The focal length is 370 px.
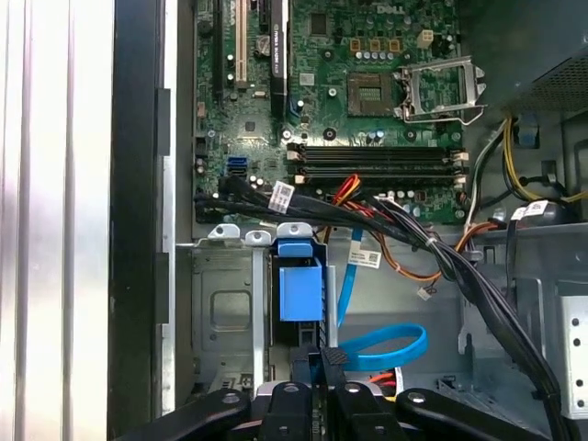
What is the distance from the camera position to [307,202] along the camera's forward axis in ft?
0.82

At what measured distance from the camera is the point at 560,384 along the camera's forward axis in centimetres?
18.6

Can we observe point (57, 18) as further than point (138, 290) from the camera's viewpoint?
Yes

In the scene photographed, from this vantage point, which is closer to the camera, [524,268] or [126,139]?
[126,139]

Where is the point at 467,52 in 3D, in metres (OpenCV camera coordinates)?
(0.164, -0.161, 0.338)

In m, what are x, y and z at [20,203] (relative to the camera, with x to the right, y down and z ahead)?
(-0.244, -0.019, 0.325)

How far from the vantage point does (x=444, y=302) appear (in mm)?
340

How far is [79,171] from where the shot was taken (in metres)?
0.33

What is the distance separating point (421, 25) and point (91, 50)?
0.31 m

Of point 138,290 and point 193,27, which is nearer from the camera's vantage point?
point 138,290

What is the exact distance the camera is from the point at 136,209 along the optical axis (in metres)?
0.16

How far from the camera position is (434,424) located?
0.327 feet

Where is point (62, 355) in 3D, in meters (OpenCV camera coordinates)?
(-0.203, 0.115, 0.318)

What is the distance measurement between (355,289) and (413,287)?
5.5cm

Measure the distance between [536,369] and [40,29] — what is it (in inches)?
18.73

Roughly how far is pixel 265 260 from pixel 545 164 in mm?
317

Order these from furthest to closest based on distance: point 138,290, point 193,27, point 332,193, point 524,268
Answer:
1. point 193,27
2. point 332,193
3. point 524,268
4. point 138,290

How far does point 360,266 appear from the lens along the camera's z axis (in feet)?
1.11

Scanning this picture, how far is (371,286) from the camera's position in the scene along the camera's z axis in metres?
0.34

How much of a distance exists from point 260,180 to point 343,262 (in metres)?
0.10

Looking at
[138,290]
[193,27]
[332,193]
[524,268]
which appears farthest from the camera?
[193,27]

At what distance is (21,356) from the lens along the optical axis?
317mm

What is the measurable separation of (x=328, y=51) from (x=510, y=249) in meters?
0.23
